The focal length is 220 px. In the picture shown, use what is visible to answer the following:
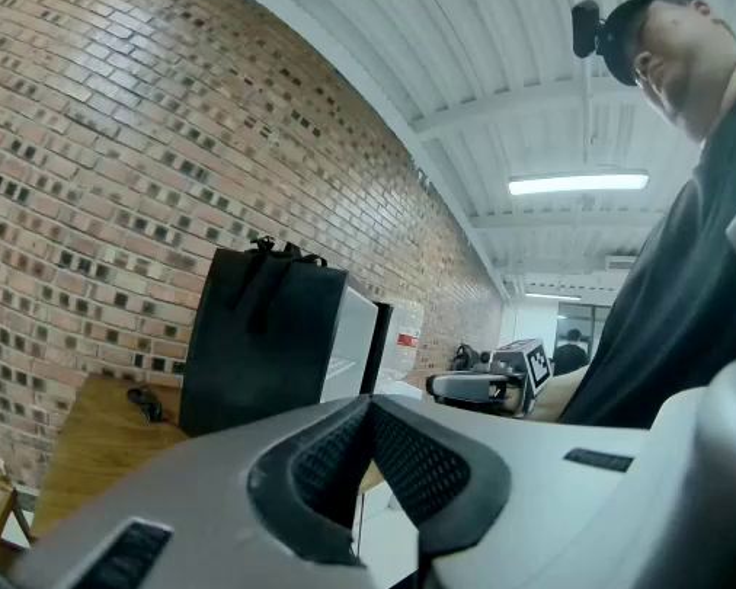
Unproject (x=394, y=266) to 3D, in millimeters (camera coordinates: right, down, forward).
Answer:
(193, -198, 1547)

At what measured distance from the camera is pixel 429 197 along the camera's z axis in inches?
73.70

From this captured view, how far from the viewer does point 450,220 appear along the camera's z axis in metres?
2.269

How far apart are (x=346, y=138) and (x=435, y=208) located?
1.181 m

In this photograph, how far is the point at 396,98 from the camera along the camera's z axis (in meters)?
1.378

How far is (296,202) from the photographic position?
3.040 ft

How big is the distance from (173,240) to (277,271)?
529mm

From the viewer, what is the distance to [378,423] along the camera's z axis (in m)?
0.099

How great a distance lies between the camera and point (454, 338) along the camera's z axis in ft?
8.786

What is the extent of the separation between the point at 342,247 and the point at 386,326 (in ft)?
1.861

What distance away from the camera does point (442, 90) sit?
1.278 meters

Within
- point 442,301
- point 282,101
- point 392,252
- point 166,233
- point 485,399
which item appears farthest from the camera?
point 442,301

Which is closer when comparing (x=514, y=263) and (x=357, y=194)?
(x=357, y=194)

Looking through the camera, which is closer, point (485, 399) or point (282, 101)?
point (485, 399)

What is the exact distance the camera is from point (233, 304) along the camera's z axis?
420 millimetres

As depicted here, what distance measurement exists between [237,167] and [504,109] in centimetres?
179.1

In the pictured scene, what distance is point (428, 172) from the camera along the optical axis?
177.6cm

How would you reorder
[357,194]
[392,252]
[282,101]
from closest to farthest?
[282,101] → [357,194] → [392,252]

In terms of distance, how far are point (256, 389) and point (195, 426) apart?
8.76 inches

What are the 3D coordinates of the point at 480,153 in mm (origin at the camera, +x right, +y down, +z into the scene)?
(1142, -1406, 1815)

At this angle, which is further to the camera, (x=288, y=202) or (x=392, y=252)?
(x=392, y=252)

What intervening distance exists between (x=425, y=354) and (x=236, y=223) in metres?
1.909

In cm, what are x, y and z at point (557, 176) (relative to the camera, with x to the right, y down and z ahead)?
(150.7, -90.9, 127.2)
